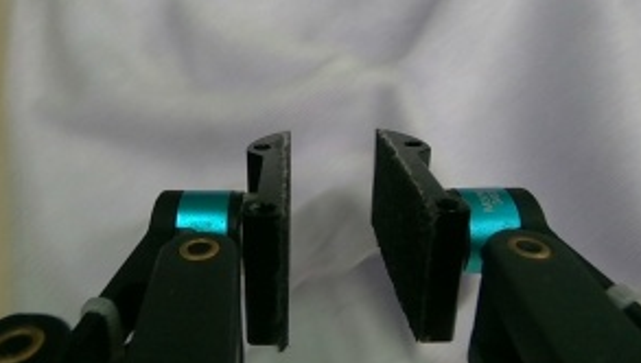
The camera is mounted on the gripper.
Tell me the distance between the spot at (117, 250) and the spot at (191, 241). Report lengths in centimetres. ~9.4 centimeters
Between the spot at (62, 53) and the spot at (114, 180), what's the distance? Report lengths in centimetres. roughly 7.1 centimeters
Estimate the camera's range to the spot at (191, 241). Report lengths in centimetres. That's 7.1 centimeters.
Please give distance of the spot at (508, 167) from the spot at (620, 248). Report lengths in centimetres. I'd say 4.4 centimeters.
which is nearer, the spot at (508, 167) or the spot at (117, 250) The spot at (117, 250) is closer.
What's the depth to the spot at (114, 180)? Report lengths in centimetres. The camera is 16.4 centimeters from the spot at (114, 180).
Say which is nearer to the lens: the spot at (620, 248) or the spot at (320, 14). That's the spot at (620, 248).
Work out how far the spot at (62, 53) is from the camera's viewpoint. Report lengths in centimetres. It's 19.2 centimeters away.
